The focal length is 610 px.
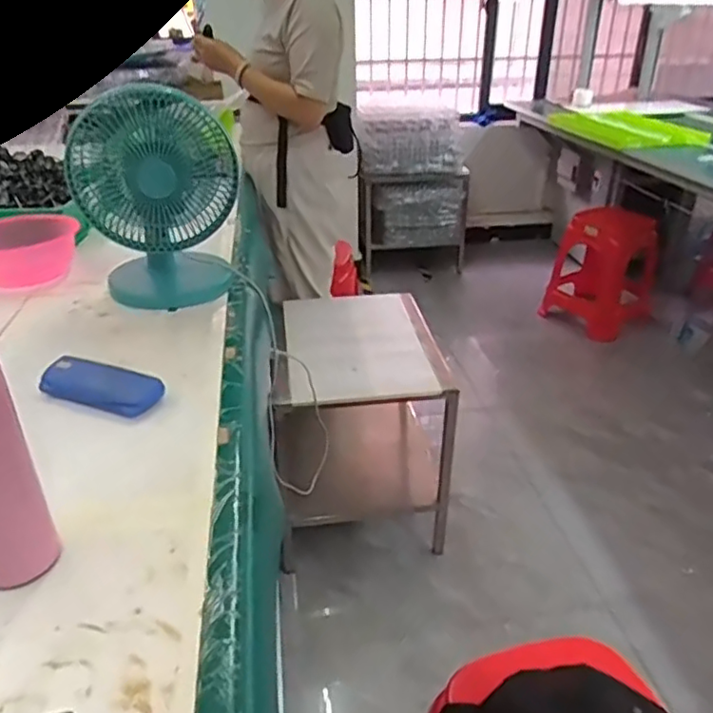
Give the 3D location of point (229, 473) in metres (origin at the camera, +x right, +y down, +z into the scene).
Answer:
(-0.130, 0.121, 0.630)

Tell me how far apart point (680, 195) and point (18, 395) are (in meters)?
2.123

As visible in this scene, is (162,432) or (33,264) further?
(33,264)

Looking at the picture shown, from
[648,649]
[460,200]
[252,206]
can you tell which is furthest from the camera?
[460,200]

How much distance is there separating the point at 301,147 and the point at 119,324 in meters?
0.809

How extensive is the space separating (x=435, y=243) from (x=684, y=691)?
1.955 metres

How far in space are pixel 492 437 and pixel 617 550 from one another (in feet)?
1.559

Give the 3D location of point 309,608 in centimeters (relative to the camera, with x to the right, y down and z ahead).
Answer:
(-10.7, 57.2, 138.9)

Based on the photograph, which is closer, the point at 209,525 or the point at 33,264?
the point at 209,525

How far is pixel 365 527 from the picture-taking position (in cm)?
151.2

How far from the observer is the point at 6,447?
466 millimetres

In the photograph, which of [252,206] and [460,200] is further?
[460,200]

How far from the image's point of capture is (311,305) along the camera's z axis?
1.630m

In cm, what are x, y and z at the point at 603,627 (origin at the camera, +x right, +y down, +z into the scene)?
(55.6, 61.1, 138.1)

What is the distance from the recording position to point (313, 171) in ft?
5.113

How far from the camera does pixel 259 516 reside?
614 millimetres

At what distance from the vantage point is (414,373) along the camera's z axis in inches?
53.04

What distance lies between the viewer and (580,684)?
28.96 inches

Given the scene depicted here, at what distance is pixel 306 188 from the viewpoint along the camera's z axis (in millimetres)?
1557

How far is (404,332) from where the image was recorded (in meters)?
1.491

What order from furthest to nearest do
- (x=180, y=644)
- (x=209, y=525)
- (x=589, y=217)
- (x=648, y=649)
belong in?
(x=589, y=217), (x=648, y=649), (x=209, y=525), (x=180, y=644)

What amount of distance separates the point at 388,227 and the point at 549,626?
187.9cm

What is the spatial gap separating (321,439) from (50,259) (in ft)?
1.993
